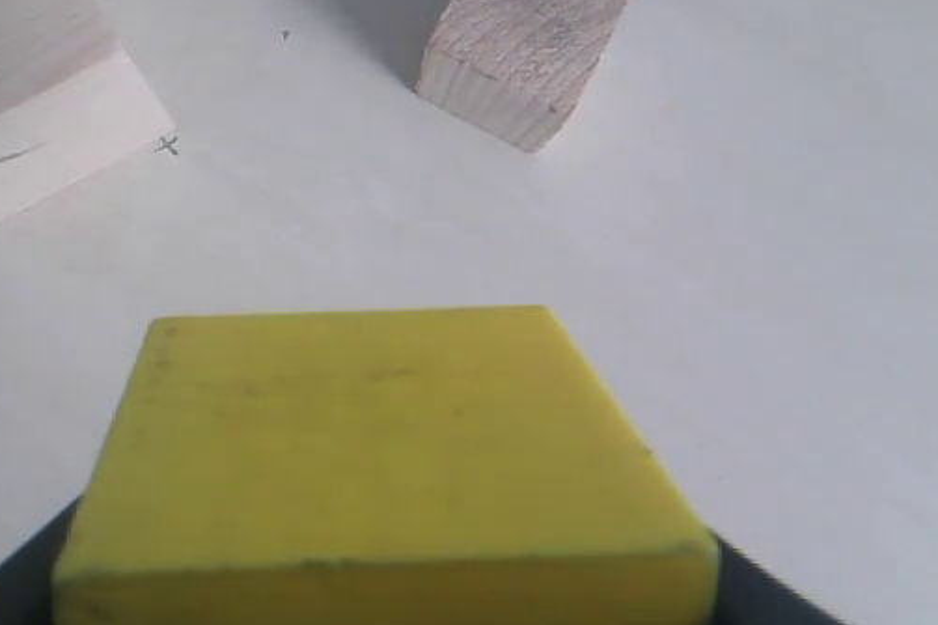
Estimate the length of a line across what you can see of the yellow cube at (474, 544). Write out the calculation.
Real size: about 5.6 cm
Endpoints: (68, 544), (715, 544)
Apparent size = 715 - 68 = 647 px
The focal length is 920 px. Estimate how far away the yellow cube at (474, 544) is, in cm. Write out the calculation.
Depth = focal length * real size / apparent size = 920 * 5.6 / 647 = 8.0 cm
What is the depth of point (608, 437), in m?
0.096
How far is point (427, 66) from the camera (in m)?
0.305
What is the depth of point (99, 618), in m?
0.078
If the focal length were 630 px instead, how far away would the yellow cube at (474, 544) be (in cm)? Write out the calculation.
Depth = focal length * real size / apparent size = 630 * 5.6 / 647 = 5.5 cm
